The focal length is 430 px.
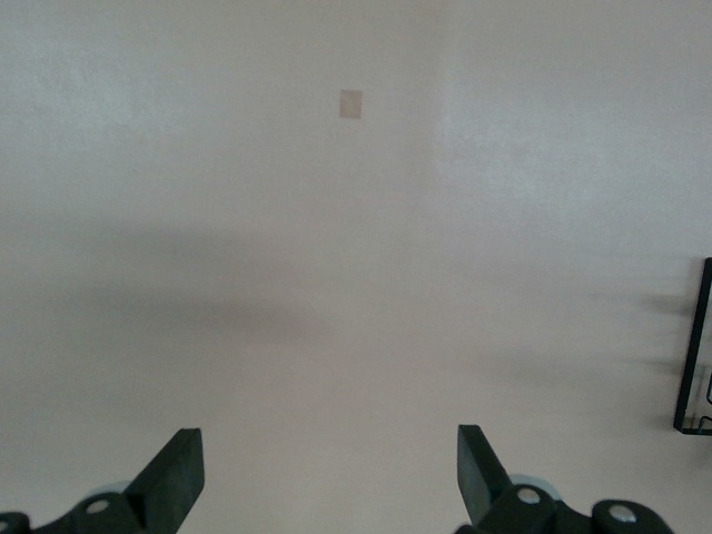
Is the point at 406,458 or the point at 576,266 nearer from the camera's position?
the point at 576,266

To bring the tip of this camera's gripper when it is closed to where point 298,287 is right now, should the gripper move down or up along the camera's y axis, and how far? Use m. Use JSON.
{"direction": "up", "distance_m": 0.044}

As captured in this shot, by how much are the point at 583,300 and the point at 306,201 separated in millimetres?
351

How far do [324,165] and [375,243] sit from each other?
0.346 ft

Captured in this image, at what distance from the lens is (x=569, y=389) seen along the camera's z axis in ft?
1.766

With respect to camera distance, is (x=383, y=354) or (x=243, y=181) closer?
(x=243, y=181)

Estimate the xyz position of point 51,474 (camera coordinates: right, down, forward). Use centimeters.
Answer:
(-39.5, 26.0, 54.8)

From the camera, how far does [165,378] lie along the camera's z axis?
0.527 meters

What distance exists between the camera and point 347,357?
0.526 m

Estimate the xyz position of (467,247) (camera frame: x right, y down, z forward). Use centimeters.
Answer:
(12.6, -2.8, 50.4)

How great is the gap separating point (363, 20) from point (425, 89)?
3.84 inches

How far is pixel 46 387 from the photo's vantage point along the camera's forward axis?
52.6 centimetres

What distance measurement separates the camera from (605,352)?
530 mm

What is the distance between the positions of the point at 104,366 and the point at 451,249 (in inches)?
17.43

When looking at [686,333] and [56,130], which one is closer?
[56,130]

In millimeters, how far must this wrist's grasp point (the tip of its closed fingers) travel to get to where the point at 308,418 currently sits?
399

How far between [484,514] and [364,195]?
41.2 cm

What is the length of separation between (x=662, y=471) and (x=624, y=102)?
46.9cm

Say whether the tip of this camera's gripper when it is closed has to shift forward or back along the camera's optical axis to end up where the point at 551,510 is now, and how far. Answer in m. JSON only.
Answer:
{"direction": "back", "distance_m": 0.065}

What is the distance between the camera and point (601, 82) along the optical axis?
1.548 ft

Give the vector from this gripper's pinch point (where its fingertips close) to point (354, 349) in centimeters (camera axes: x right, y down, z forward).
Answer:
(0.4, 3.3, 36.0)

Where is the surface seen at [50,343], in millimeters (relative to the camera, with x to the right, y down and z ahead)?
(-373, 86, 516)

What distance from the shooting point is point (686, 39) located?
0.465m

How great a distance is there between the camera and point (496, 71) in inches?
18.43

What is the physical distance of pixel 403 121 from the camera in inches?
18.76
